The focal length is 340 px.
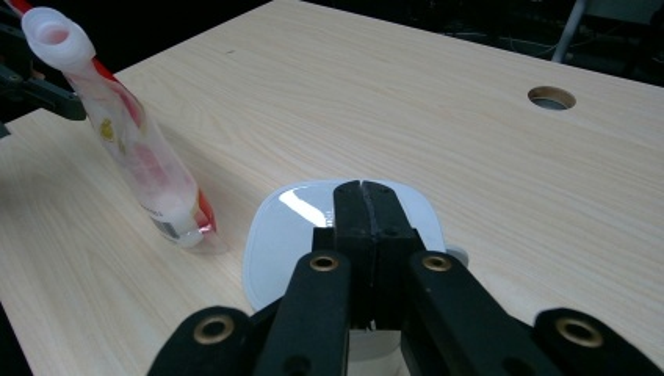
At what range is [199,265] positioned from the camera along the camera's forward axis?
0.282m

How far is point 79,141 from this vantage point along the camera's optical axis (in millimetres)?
416

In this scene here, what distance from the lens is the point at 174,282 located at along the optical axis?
0.273 meters

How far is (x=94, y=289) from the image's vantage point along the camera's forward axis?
27.6 centimetres

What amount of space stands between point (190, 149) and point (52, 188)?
0.485 ft

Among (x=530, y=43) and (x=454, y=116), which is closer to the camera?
(x=454, y=116)

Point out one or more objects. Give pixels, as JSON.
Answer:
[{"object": "glossy white lid", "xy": [282, 227]}]

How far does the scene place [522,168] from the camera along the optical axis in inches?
12.78

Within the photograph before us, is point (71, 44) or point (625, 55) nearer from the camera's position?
point (71, 44)

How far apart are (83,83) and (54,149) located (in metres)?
0.300

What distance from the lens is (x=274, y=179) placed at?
0.342 meters

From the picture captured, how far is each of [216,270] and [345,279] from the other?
23.8 centimetres

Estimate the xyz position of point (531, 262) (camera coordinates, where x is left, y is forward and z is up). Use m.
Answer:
(-0.153, 0.259, -0.057)

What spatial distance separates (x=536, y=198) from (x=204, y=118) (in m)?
0.376

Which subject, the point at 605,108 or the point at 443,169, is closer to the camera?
the point at 443,169

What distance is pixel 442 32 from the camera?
1.822m

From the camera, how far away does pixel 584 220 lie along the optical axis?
0.280m

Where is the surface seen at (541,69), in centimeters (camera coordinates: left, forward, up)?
(-27.0, 43.6, 15.2)
